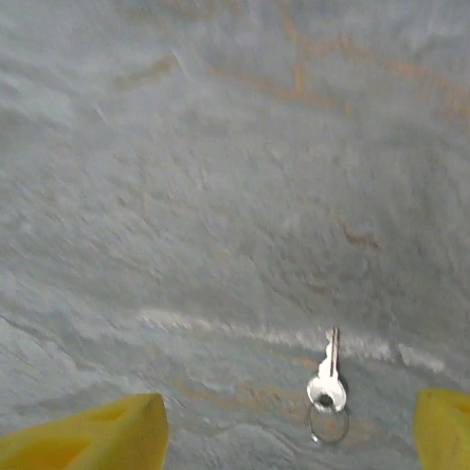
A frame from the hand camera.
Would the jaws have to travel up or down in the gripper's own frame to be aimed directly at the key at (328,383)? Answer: down
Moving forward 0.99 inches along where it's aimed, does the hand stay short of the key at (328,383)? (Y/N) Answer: Y
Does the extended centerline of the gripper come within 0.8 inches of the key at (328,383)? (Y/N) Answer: N
